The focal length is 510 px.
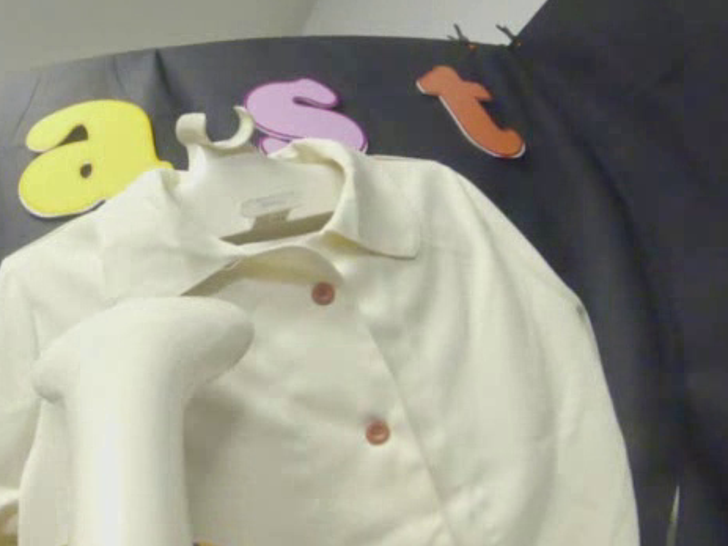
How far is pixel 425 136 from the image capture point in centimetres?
94.3

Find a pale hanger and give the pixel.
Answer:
(250,156)

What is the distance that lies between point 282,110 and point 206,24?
171.2cm

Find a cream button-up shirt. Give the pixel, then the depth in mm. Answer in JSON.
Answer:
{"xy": [430, 405], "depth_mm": 314}

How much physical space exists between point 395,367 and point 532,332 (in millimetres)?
122

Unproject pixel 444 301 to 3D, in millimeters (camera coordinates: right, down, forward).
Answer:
(58, 21, 367)

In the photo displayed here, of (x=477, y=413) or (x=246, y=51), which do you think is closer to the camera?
(x=477, y=413)

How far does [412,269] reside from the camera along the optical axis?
1.224 ft

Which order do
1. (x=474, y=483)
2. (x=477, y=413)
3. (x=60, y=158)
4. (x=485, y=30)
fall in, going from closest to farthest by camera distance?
(x=474, y=483), (x=477, y=413), (x=60, y=158), (x=485, y=30)

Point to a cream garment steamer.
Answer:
(131, 483)

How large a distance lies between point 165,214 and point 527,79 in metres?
1.182

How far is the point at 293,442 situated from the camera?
0.271 metres

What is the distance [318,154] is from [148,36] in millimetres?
2163

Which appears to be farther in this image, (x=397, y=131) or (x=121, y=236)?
(x=397, y=131)

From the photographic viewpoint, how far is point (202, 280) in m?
0.302

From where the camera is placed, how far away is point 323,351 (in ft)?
1.006

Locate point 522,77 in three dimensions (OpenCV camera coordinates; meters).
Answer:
(0.460, -0.554, 1.196)

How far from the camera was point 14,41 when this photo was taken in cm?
162.6

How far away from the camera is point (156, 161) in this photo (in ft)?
2.385

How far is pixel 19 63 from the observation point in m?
1.740
